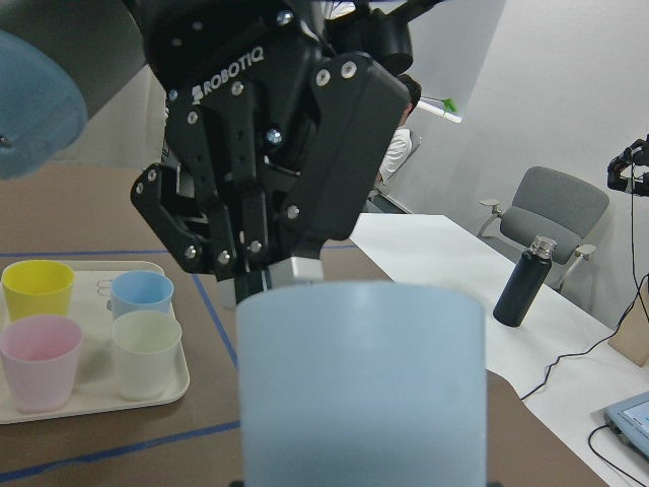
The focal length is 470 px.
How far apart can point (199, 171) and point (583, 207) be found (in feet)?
8.501

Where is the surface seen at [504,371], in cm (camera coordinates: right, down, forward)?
(36.9, 26.9, 96.9)

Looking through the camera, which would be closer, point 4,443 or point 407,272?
point 4,443

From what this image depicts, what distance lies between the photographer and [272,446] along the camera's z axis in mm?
126

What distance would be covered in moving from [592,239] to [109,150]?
2.308 meters

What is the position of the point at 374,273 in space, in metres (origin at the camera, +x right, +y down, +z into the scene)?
(0.102, 0.066, 0.979)

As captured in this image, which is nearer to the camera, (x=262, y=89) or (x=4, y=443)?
(x=262, y=89)

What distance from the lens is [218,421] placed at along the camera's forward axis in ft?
1.798

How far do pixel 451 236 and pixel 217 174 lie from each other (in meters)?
1.469

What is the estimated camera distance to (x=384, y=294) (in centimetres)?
12.1

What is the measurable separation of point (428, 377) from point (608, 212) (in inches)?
104.23

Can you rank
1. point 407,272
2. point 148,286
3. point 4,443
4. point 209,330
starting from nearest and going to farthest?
point 4,443 < point 148,286 < point 209,330 < point 407,272

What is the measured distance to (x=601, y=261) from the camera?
2395 millimetres

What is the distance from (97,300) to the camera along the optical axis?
2.236 ft

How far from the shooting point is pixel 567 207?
2440mm

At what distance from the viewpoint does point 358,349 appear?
11.9 cm

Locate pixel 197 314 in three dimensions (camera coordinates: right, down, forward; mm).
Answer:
(-196, 110, 715)

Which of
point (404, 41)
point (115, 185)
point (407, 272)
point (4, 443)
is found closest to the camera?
point (404, 41)

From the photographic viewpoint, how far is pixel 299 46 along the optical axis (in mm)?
168

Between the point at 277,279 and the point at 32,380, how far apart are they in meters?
0.432

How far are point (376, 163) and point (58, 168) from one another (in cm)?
107.1

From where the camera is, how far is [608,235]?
236.4cm

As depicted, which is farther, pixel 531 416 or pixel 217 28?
pixel 531 416
